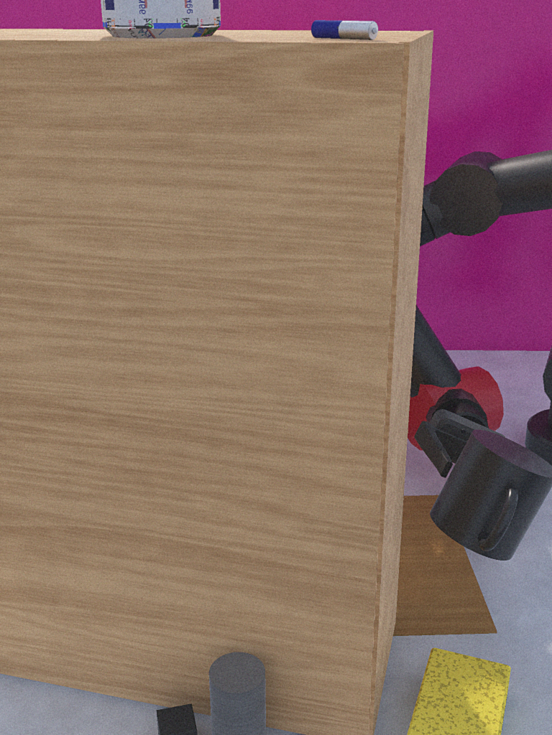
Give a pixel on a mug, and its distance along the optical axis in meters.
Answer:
(492, 495), 0.755 meters

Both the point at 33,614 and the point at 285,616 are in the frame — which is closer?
the point at 285,616

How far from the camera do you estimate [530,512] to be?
76.5 centimetres

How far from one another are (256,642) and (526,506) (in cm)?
26.7

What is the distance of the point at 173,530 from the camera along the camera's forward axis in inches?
26.04

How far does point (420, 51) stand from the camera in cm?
54.6

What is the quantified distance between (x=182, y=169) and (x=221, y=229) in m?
0.044

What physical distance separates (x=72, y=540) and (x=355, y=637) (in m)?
0.238

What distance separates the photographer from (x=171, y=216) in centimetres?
55.9

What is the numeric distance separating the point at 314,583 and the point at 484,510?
0.642 feet

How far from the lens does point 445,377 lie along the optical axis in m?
1.018

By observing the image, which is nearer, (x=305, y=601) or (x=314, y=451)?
(x=314, y=451)

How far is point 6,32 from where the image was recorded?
0.635 m

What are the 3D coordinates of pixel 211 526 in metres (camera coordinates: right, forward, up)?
(-0.049, 0.651, -0.121)

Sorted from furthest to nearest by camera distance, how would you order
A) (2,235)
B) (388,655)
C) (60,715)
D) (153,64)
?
(388,655), (60,715), (2,235), (153,64)

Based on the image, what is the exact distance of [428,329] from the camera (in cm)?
102.0

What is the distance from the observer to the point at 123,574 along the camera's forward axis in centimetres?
69.3

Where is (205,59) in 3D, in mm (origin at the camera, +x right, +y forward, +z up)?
(-42, 513, 185)
